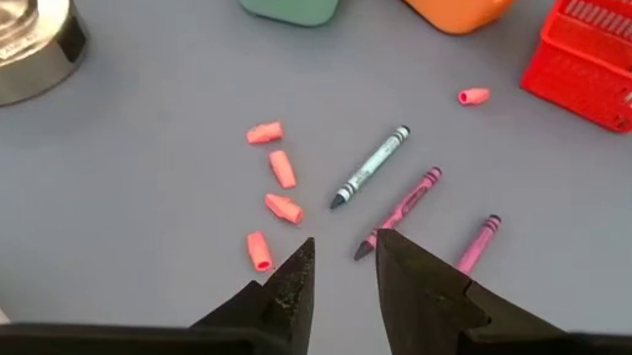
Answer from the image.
1. Of the point at (321,107) and the point at (562,281), which is a longer way from the camera?
the point at (321,107)
2. If I'm looking through this camera, how far away is the grey table at (123,139) in mm?
~275 mm
3. Taking the point at (576,322) as the reference, how far behind it is the point at (437,17) in depth in mm?
~119 mm
4. So how far away from us is the teal-green crayon at (370,166) in this picture in mm?
~278 mm
5. how far between the teal-green crayon at (370,166) and the point at (562,281)
I need it in mm.
~142 mm
